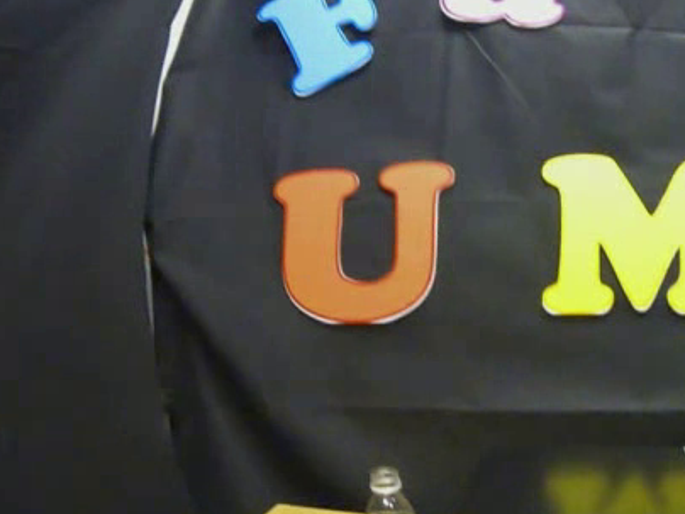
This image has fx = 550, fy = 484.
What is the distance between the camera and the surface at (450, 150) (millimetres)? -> 839
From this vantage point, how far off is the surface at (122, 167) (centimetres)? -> 89.8
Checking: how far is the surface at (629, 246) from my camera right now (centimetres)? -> 72.6
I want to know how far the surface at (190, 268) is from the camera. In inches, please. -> 37.3
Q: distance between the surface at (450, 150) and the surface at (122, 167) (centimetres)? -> 56.2
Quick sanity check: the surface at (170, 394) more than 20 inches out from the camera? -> Yep.
